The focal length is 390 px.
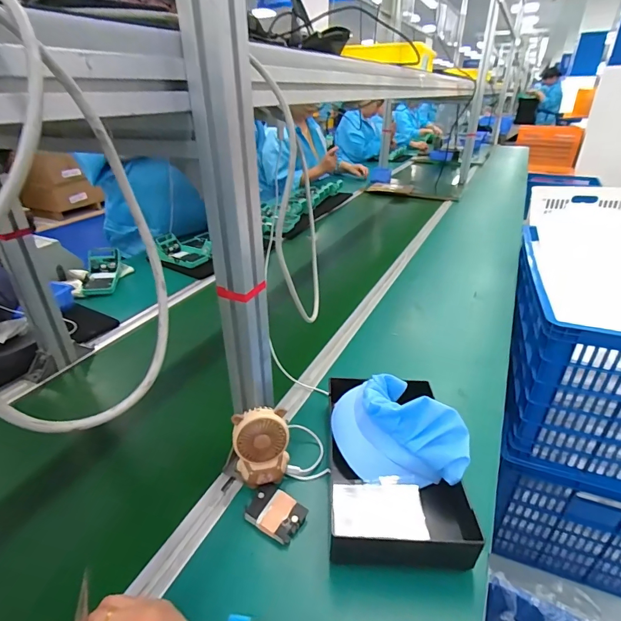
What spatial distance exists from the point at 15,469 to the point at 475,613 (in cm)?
68.5

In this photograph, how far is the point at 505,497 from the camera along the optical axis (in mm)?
1101

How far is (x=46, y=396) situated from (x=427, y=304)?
2.979ft

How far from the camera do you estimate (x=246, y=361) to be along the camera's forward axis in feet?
1.63

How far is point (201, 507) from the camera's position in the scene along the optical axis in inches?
19.66

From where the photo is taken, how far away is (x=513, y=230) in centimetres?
189.4

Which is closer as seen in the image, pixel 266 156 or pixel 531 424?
pixel 531 424

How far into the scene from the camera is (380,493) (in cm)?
50.0

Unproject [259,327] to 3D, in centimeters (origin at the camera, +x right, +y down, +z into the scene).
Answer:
(-6.5, 2.1, 48.4)

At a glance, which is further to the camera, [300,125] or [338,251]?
[300,125]

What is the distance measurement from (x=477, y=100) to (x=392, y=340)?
179.8cm

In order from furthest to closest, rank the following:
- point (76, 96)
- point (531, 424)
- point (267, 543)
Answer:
1. point (531, 424)
2. point (267, 543)
3. point (76, 96)

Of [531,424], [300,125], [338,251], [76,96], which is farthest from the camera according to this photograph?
[300,125]

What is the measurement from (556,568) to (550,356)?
0.76 m

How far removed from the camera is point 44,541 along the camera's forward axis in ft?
1.74

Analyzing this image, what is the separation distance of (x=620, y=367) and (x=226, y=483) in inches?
32.68

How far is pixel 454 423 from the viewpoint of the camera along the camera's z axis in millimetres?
516

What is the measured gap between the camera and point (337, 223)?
1891mm

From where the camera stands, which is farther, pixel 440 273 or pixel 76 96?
pixel 440 273

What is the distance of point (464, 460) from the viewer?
0.49m

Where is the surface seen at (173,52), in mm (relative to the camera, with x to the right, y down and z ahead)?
(-118, -223, 332)

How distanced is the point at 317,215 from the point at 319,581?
1.62 meters

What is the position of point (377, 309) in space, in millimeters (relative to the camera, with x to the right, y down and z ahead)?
(176, -4, 1009)
